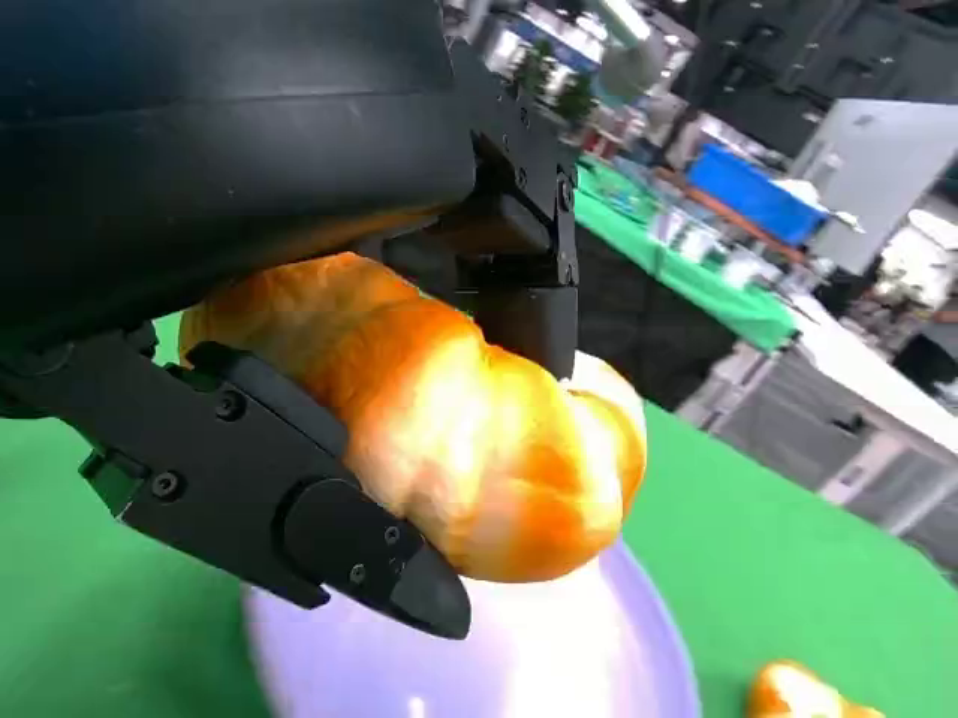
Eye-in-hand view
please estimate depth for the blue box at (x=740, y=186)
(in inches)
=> Approximately 41.4 inches.
